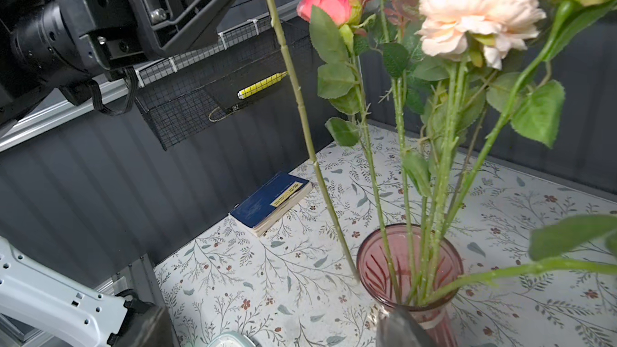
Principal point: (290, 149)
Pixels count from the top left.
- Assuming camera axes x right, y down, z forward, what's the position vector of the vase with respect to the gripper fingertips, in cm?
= (15.3, 10.4, 20.7)
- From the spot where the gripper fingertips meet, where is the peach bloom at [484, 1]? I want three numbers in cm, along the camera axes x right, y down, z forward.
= (13.6, -14.0, 10.7)
